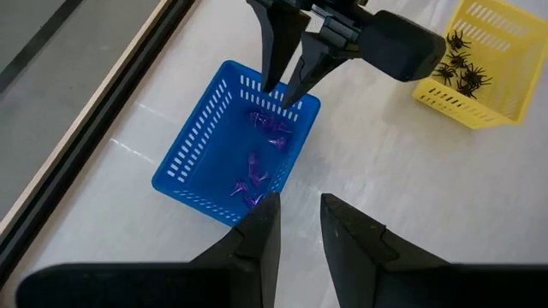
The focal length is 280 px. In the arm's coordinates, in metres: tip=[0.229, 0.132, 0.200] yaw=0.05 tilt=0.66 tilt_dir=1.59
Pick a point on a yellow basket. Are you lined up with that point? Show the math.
Yellow basket: pixel (507, 33)
Spot straight below the gripper: (282, 232)
Offset right in the picture ≈ 0.289 m
Offset up in the picture ≈ 0.244 m
Picture right, in the arm's axes = (cos(yaw), sin(yaw)) = (cos(0.05), sin(0.05)) = (0.999, 0.050)
Picture up, in the arm's axes = (-sin(yaw), cos(yaw)) = (-0.050, 0.999)
Move = offset right · picture right + offset up · picture up = 0.289 · (0.999, 0.050) + 0.244 · (-0.050, 0.999) = (0.277, 0.258) m
New position = tip + move = (0.229, 0.132) + (0.277, 0.258) = (0.506, 0.390) m
Length of the move = √(0.277² + 0.258²) = 0.379 m
Lined up (within 0.02 m)? 0.379 ≥ 0.02, so no
